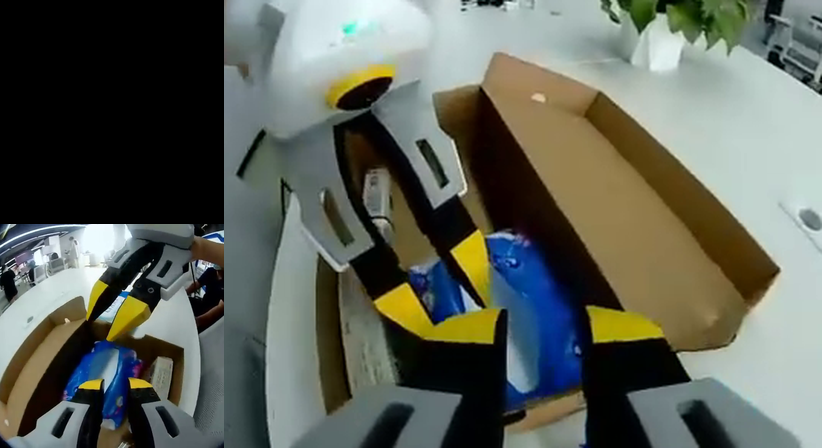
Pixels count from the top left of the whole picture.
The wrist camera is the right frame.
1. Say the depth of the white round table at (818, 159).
36.7 cm
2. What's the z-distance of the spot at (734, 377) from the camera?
19.1 cm
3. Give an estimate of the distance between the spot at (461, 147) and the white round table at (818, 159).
56.8 cm
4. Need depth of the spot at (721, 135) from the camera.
40.5 cm
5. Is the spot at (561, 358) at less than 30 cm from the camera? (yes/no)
Yes
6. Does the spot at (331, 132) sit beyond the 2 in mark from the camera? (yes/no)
Yes
